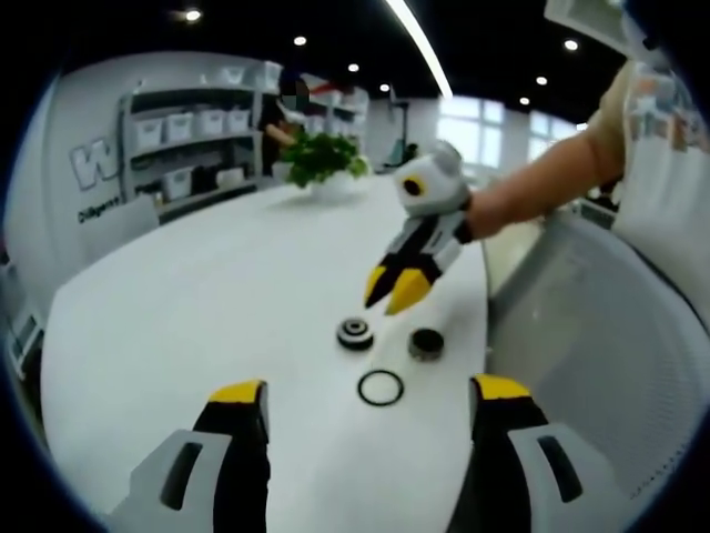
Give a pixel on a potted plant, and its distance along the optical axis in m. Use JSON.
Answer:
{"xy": [323, 159], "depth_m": 0.779}

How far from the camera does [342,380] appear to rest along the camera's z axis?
0.741 feet

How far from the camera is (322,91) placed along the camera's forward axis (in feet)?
9.20

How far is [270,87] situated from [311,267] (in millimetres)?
2726

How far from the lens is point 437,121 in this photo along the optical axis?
403.0 centimetres

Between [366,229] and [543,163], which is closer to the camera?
[543,163]

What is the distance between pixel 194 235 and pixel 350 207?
0.56m

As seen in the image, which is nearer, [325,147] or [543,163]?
[543,163]

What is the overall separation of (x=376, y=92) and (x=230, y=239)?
5.21m

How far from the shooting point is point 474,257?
49.0 cm

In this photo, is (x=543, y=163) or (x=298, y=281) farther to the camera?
(x=298, y=281)

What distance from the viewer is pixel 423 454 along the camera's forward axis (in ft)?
0.50

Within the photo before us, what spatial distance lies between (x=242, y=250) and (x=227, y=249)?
48mm

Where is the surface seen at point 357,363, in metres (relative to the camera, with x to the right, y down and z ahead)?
(-0.007, 0.100, 0.247)

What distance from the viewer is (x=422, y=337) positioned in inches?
10.12

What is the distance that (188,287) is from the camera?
0.36m

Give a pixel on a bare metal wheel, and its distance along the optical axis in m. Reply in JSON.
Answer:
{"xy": [427, 343], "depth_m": 0.248}

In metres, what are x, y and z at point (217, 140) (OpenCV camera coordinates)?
(-1.398, -1.265, 1.676)

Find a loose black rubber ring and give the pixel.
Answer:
(379, 386)

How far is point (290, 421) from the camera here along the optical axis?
0.18m
